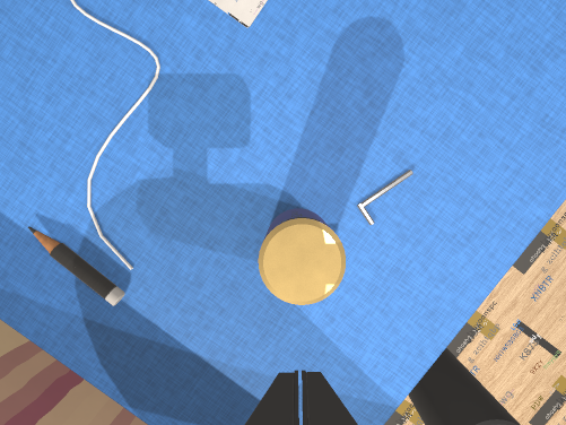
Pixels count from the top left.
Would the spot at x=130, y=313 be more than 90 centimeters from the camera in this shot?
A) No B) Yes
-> A)
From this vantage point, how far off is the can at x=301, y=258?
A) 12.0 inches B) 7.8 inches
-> A)
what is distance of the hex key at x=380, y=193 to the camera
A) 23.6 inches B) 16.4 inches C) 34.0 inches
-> B)
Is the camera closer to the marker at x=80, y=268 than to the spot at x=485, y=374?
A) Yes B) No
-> A)
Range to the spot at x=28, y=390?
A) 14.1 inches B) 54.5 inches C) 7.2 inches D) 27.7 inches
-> D)
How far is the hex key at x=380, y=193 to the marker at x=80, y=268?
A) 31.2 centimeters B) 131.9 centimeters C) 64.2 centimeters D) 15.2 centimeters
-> A)
